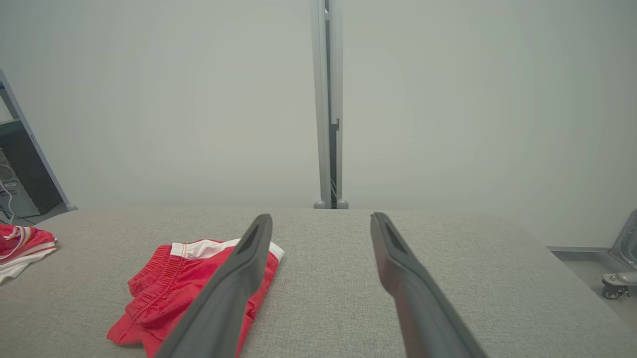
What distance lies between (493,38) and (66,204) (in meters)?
1.49

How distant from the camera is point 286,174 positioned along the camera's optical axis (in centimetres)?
79.7

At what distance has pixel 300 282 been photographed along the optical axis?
32.5cm

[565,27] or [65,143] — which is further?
[65,143]

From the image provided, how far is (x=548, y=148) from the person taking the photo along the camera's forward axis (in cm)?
67.5

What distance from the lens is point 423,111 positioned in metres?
0.67

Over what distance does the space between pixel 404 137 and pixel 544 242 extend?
62.5 cm

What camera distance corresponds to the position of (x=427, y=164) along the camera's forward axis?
2.417ft

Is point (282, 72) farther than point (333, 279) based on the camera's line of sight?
Yes

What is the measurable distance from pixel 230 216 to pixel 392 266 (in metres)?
0.47

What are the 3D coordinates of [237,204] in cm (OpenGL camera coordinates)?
(-28.1, -1.9, -86.0)

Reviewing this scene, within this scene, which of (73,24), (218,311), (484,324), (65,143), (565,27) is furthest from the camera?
(65,143)

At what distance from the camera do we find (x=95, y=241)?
43.4cm

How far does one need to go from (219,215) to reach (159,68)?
0.49 meters

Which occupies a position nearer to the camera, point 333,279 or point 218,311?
point 218,311

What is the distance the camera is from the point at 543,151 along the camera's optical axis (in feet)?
2.23

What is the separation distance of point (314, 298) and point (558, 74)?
809mm

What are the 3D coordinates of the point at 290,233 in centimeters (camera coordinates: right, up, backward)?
(-4.8, -6.1, -43.1)

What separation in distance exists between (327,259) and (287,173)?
476 millimetres

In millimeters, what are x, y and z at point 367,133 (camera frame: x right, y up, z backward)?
(143, 192, -717)

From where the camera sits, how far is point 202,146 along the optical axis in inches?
30.43

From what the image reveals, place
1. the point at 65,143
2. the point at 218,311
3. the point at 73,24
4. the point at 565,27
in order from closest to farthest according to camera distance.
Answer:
the point at 218,311, the point at 565,27, the point at 73,24, the point at 65,143

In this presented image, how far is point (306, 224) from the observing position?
0.46 m
